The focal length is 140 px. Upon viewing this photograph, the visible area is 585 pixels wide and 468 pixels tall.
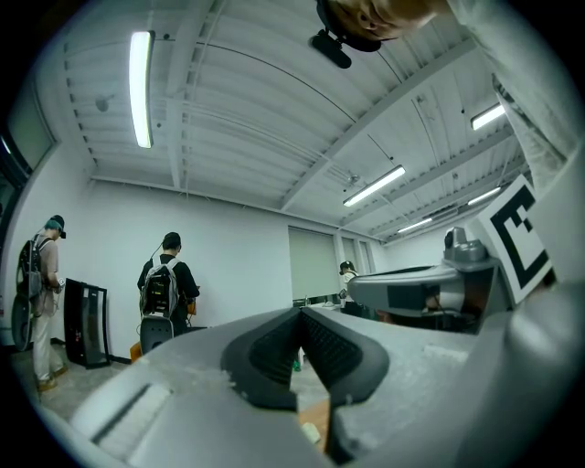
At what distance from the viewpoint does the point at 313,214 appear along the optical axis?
315.2 cm

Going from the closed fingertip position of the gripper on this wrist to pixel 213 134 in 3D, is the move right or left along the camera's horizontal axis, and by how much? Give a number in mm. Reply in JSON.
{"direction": "left", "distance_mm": 994}

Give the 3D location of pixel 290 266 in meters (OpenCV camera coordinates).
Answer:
(-0.126, 0.537, 2.548)

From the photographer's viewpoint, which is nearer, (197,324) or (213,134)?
(213,134)

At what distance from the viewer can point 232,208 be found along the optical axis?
2262 millimetres

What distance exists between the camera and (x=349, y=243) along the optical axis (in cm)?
394.5

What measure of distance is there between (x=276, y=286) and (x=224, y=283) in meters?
0.848

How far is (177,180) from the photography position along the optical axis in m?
1.558

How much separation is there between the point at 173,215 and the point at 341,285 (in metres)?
3.727

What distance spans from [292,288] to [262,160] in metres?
2.203

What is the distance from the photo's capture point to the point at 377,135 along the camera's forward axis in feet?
4.536

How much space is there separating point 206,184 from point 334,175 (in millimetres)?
2115

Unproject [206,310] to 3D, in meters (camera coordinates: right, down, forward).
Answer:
(-1.247, 0.996, 1.567)

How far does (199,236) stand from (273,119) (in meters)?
1.857

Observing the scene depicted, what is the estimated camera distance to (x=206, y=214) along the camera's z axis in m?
1.974

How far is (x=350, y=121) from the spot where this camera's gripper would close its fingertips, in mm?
1901

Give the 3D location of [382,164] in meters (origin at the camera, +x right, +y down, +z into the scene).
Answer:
(1.353, -1.172, 1.827)

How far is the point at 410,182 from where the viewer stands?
2193 millimetres

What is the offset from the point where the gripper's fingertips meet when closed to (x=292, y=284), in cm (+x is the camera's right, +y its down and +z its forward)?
(-8.4, 83.8, 243.0)

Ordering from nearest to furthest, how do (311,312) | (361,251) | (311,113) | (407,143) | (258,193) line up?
(311,312)
(311,113)
(407,143)
(258,193)
(361,251)

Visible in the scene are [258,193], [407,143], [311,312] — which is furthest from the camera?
[258,193]

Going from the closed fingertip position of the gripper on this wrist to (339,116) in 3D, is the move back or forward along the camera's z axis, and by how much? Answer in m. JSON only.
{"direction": "forward", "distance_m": 1.094}

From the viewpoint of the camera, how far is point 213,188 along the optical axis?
2.028 m

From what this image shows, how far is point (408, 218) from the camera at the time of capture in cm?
337.9

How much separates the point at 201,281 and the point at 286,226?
180.7 cm

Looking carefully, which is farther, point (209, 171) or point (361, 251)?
point (361, 251)

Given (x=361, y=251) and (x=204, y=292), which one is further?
(x=361, y=251)
